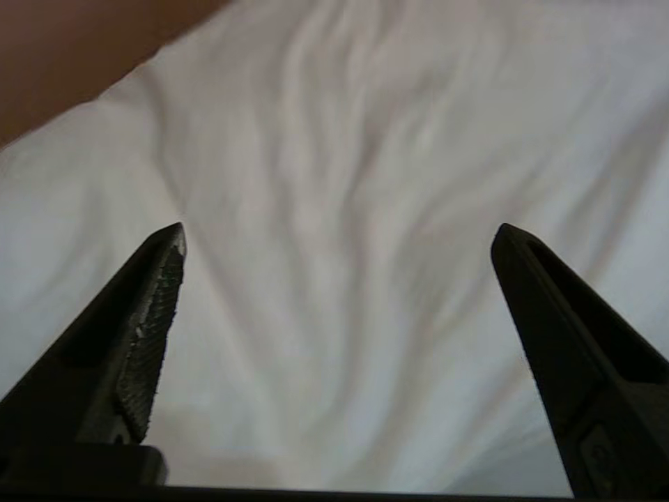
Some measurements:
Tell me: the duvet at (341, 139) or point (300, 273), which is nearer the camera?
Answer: point (300, 273)
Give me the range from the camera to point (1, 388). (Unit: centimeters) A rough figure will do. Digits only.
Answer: 33
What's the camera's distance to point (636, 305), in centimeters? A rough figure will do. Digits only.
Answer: 40
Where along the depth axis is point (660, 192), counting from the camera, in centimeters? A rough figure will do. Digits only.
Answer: 41
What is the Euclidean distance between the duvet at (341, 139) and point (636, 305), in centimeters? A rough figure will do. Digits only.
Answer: 33
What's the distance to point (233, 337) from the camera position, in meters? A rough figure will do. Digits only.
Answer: 0.35
